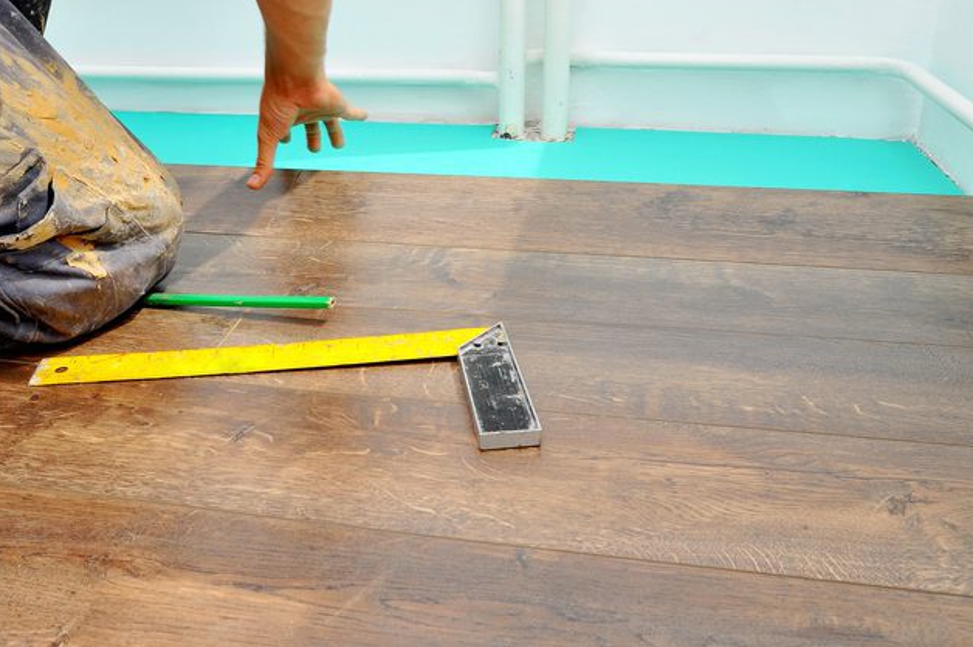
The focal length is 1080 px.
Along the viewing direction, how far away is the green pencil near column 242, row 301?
78.6 cm

